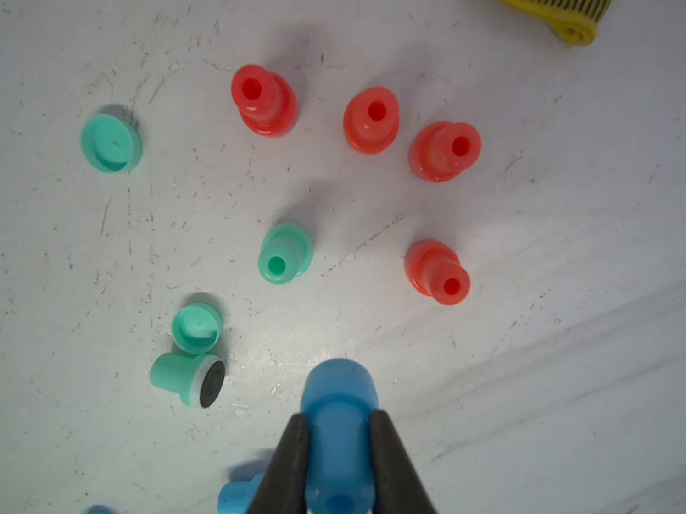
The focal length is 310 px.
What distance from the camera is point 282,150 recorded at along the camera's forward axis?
15.9 cm

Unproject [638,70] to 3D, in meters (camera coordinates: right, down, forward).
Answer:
(0.146, -0.086, 0.154)

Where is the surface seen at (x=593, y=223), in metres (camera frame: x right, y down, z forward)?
(0.135, -0.017, 0.170)

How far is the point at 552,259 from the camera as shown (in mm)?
173

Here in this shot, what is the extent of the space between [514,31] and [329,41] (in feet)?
0.294

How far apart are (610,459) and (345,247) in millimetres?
212

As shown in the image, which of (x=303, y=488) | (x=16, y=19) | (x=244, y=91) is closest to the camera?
(x=303, y=488)

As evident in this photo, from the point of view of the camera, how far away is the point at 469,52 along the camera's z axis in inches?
5.94

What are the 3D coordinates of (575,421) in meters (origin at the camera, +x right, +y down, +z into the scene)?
(0.143, 0.094, 0.195)

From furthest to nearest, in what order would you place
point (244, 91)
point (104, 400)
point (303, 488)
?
1. point (104, 400)
2. point (244, 91)
3. point (303, 488)

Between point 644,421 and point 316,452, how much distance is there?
0.230 m

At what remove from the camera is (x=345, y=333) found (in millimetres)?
181

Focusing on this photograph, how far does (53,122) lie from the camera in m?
0.155

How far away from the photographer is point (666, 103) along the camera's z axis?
0.516 ft

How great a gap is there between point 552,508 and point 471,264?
16.9 centimetres

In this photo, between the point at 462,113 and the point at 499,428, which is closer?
the point at 462,113

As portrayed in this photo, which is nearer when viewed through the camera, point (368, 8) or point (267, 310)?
point (368, 8)

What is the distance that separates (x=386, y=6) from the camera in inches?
5.75

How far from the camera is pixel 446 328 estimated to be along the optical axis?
0.181 metres

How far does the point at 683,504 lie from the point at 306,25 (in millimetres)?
356

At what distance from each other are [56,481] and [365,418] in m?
0.243

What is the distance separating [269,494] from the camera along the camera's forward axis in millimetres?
65

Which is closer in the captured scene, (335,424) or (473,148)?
(335,424)
